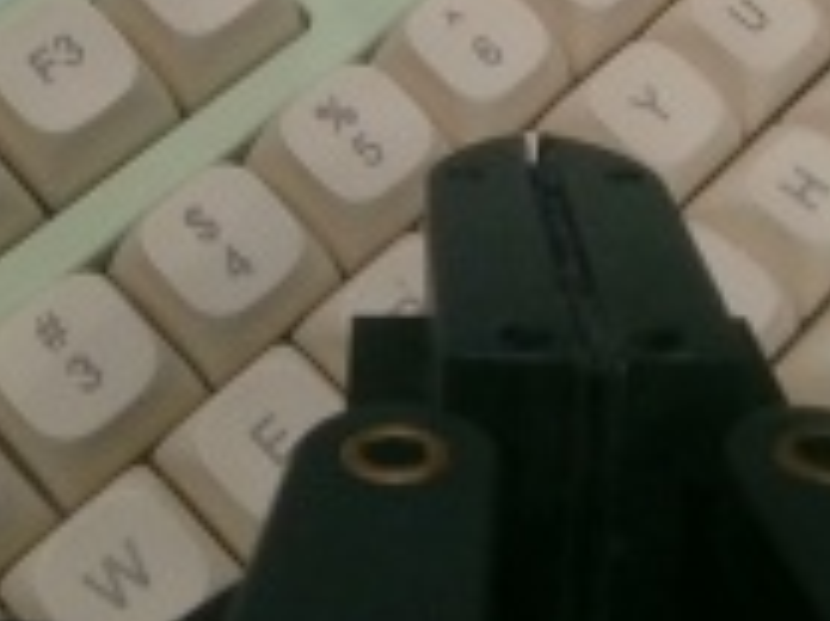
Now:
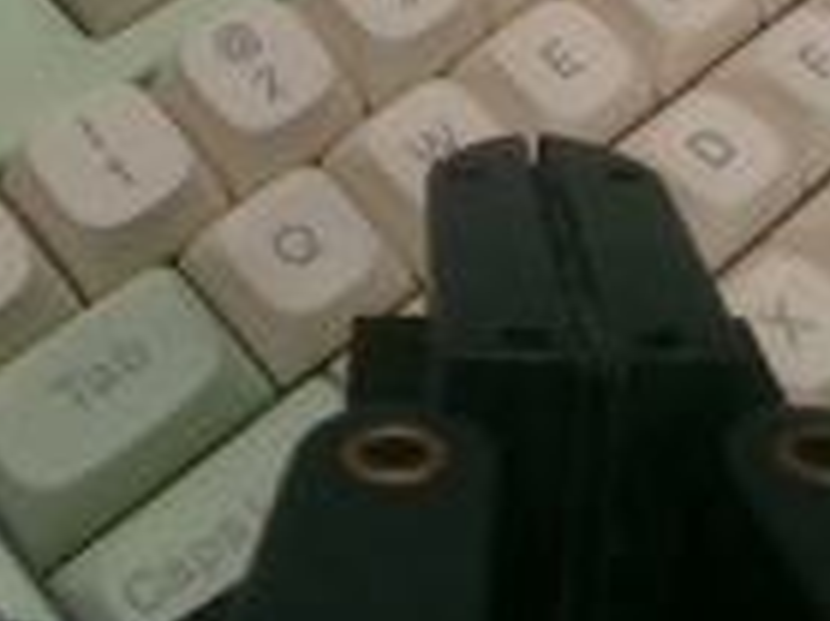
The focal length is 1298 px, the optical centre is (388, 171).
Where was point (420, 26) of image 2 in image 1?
[104, 417]
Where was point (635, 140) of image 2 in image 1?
hidden
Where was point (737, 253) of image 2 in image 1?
out of view
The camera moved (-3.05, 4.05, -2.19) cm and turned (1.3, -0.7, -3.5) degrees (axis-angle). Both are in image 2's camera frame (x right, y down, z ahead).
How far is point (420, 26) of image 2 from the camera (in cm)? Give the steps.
Match in image 1: (104, 417)
Lens distortion: small
Corrected for the turn = (104, 417) rotated by (-1.3, 0.7, 3.5) degrees = (104, 430)
Parallax in y = 430 - 26 = 404 px
Pixels from centre = 430 - 171 = 259 px
Depth = (focal length · move down - pixels from centre · move ahead) / parallax = (1298 · 4.05 - 259 · (-2.19)) / 404 = (5256.9 - (-567.21)) / 404 = 5824.11 / 404 = 14.4 cm
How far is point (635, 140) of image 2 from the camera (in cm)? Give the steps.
Match in image 1: hidden, so can't triangulate
Depth ≈ 14.3 cm
